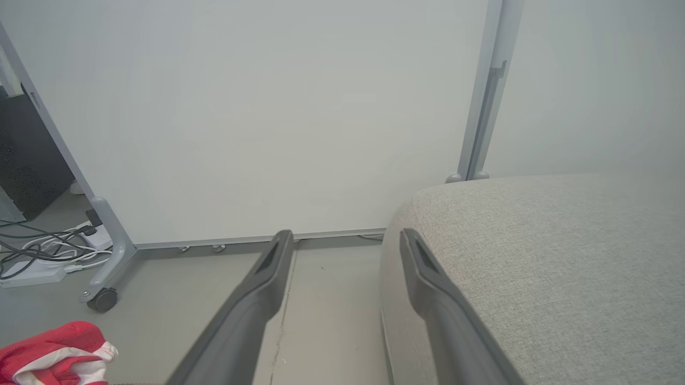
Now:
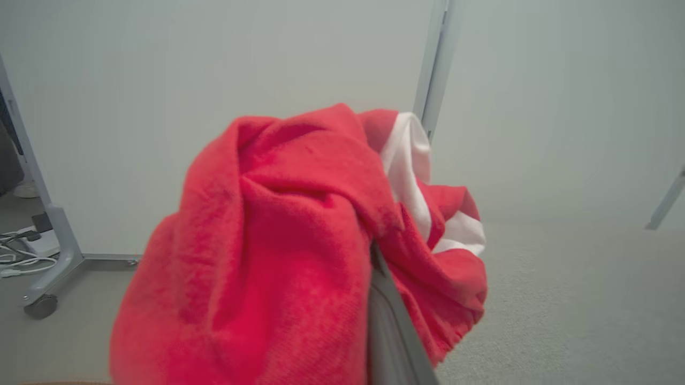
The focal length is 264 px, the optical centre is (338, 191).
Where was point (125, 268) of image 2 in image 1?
[178, 254]
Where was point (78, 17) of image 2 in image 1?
out of view
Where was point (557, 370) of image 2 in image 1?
out of view
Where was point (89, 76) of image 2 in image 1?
[101, 53]
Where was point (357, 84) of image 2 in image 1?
[409, 15]
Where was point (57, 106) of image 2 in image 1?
[77, 93]
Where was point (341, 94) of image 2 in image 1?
[388, 32]
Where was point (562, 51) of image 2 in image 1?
out of view
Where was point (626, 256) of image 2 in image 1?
out of view
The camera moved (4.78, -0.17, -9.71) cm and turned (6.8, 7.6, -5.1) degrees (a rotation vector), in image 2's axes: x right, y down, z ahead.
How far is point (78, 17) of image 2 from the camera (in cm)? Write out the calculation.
Same point in image 1: out of view, so can't triangulate
Depth by eye ≈ 50.9 cm
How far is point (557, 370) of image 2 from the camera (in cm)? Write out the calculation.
Same point in image 1: out of view, so can't triangulate
Depth by eye ≈ 22.8 cm
